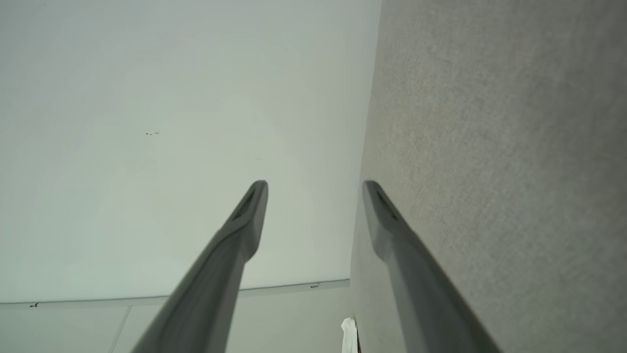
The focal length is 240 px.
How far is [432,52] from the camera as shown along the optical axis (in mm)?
167

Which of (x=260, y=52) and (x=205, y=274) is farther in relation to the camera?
(x=260, y=52)

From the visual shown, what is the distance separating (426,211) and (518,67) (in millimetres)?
112

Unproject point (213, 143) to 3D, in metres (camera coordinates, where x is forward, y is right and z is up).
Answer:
(0.607, -0.251, 0.079)

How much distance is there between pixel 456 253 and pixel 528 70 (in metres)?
0.115

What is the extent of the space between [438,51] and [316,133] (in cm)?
46.6

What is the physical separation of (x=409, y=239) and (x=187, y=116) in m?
0.610

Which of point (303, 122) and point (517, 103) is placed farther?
point (303, 122)

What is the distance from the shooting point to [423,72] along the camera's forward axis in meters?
0.180

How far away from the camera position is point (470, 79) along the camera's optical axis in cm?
13.7

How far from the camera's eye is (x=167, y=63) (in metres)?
0.504

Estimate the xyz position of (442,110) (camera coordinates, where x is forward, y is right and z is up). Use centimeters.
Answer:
(16.2, 8.8, 4.3)

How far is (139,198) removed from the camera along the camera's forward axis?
26.22 inches

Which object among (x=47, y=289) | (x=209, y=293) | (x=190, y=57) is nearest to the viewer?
(x=209, y=293)

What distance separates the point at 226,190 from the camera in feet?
2.228

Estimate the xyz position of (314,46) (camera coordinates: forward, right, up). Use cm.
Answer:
(51.1, 0.4, 27.4)

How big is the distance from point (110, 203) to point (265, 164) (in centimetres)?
45.8

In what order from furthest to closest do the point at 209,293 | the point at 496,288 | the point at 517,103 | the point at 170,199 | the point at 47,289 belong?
1. the point at 47,289
2. the point at 170,199
3. the point at 496,288
4. the point at 517,103
5. the point at 209,293

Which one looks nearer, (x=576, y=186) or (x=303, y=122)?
(x=576, y=186)

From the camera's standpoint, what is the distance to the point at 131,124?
1.838 feet

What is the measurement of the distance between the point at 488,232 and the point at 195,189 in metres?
0.682

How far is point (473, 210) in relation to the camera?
0.470 ft

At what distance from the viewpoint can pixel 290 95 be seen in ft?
1.847
